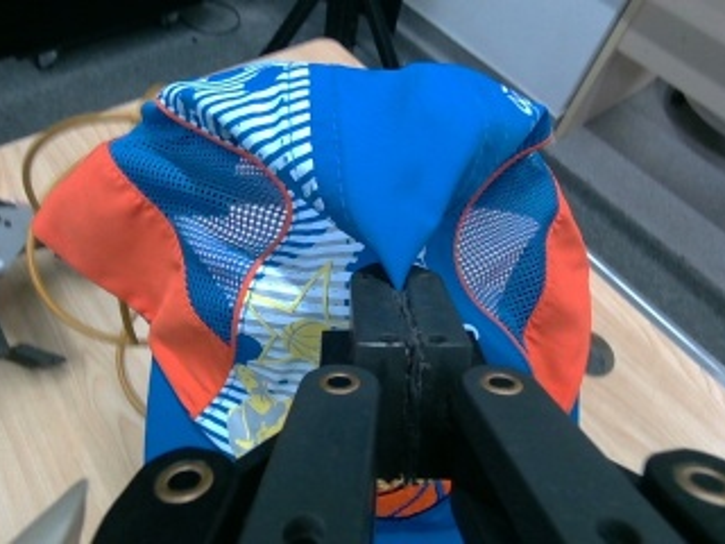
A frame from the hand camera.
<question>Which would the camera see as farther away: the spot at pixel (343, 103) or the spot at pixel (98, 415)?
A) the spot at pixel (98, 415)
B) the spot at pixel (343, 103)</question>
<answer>A) the spot at pixel (98, 415)</answer>
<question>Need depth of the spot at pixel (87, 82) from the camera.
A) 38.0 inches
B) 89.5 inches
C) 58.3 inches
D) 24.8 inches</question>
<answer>C) 58.3 inches</answer>
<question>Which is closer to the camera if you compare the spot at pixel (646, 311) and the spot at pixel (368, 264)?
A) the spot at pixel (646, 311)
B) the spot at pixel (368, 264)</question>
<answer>B) the spot at pixel (368, 264)</answer>
